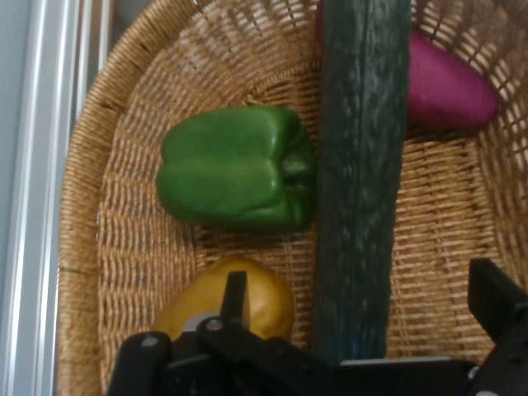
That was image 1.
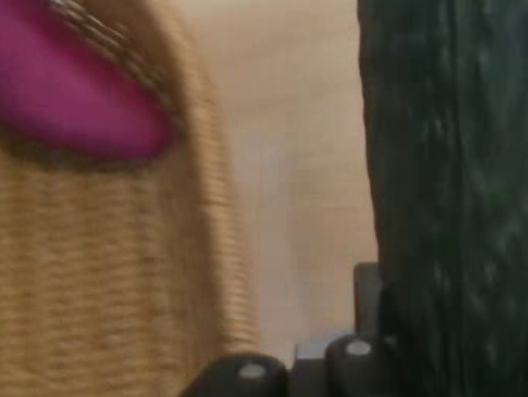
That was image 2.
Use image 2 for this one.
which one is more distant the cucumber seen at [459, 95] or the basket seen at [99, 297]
the basket
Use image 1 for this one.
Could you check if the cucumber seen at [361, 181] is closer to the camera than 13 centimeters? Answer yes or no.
no
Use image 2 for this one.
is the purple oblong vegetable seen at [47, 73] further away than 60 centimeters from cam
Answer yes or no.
no
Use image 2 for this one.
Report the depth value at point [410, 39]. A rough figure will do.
14 centimeters
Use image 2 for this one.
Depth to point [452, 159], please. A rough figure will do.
14 centimeters
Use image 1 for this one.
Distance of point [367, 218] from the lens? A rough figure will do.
21 centimeters
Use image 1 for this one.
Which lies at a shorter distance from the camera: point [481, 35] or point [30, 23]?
point [481, 35]
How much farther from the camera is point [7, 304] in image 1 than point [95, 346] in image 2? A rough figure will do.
7 centimeters
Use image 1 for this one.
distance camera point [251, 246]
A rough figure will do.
30 centimeters
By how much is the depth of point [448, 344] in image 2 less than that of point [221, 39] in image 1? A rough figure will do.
16 centimeters
